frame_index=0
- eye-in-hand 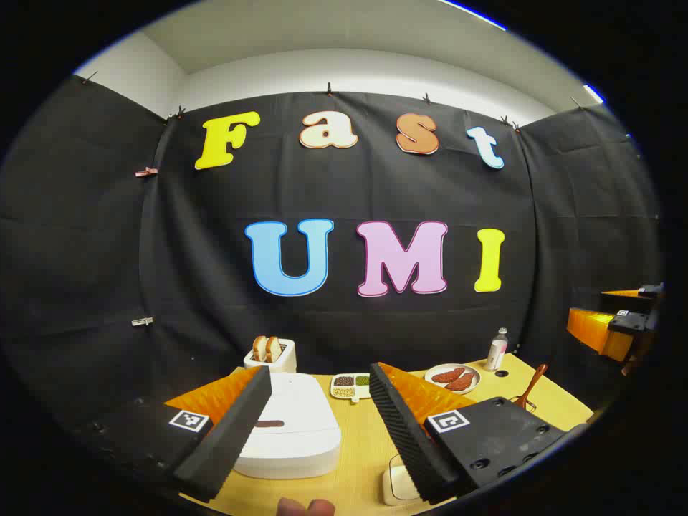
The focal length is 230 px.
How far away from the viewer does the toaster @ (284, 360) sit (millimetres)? approximately 610 mm
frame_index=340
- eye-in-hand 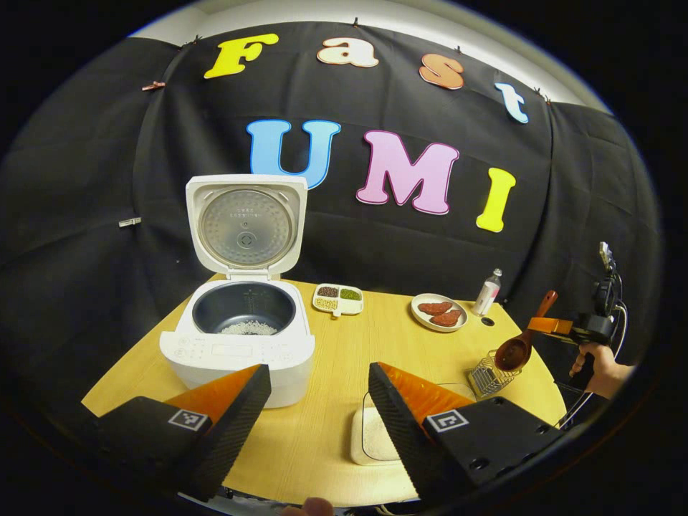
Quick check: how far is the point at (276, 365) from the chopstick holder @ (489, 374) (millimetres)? approximately 432 mm
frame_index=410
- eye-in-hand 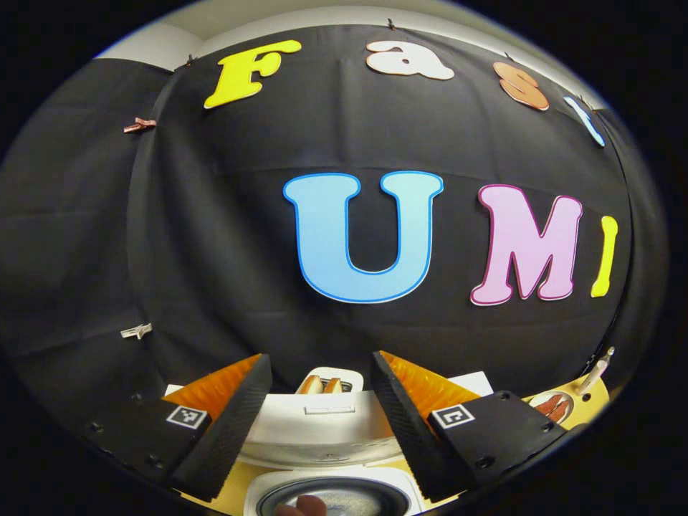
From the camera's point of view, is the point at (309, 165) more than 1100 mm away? no
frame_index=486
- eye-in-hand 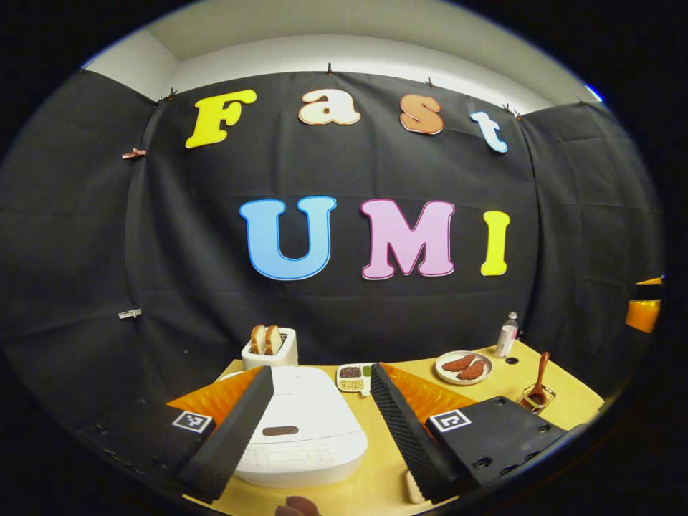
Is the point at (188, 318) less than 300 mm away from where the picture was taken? no
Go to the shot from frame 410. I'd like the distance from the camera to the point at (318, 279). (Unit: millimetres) approximately 458 mm
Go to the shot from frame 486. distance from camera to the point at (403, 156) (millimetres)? approximately 746 mm
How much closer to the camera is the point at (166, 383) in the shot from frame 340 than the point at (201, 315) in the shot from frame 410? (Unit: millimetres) 211 mm
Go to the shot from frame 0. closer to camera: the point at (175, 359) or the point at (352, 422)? the point at (352, 422)
